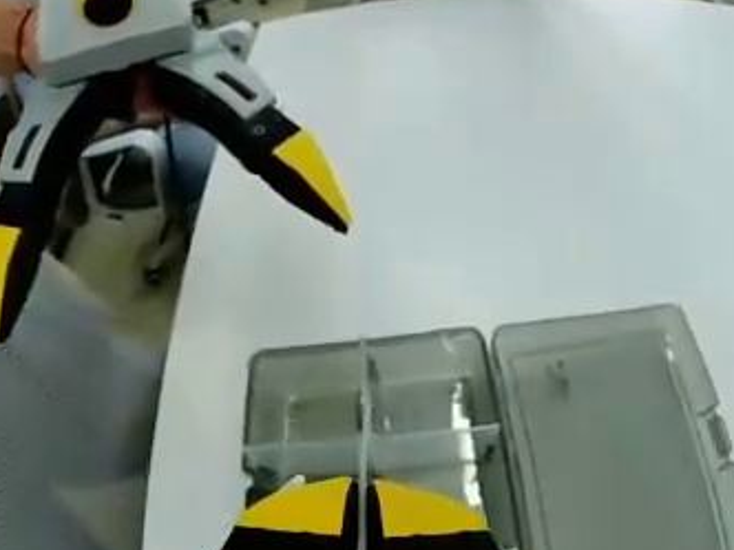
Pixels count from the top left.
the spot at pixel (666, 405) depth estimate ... 20 centimetres
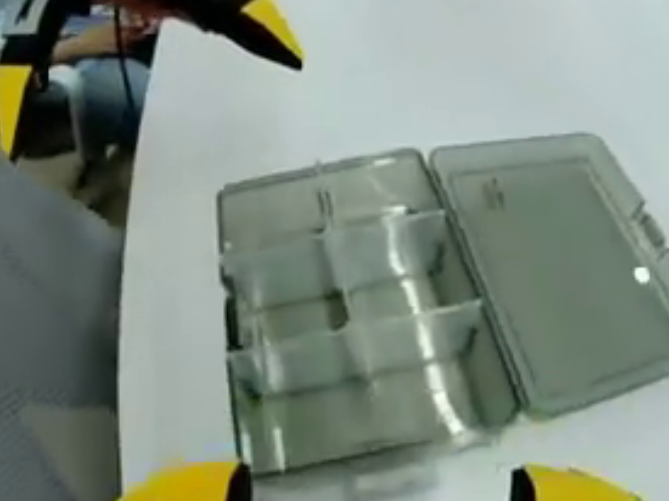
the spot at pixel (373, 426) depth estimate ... 24 centimetres
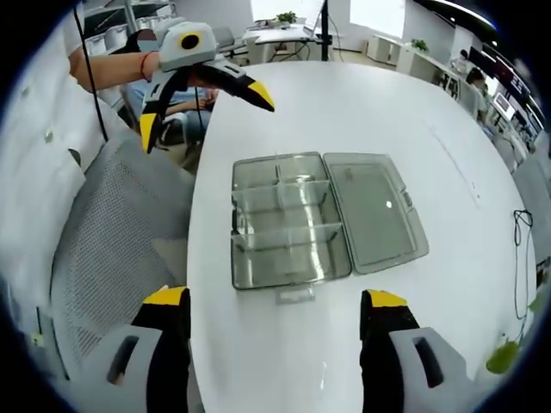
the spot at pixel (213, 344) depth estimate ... 17 centimetres
